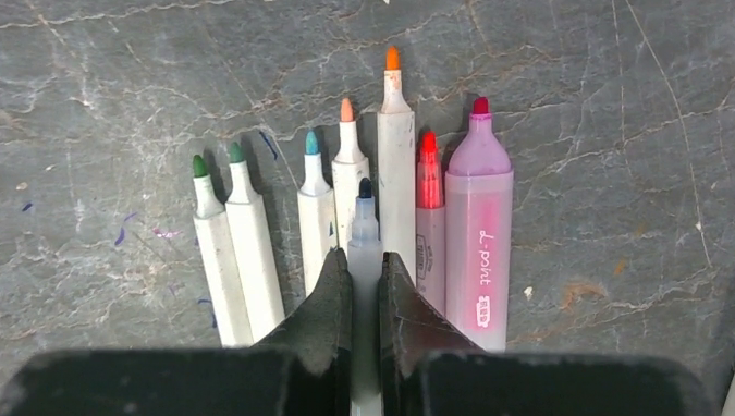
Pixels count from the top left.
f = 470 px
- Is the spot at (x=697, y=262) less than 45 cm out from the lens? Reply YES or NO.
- YES
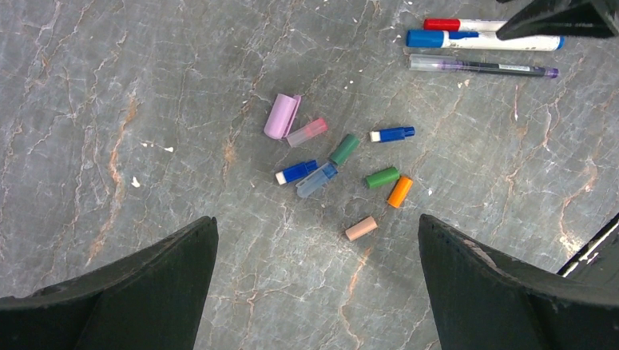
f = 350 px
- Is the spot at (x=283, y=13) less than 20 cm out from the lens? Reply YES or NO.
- NO
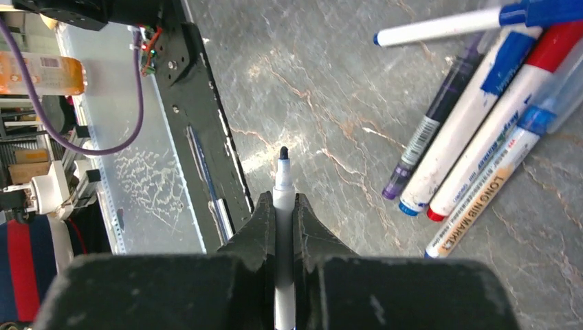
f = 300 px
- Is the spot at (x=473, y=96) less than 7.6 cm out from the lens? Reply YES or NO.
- NO
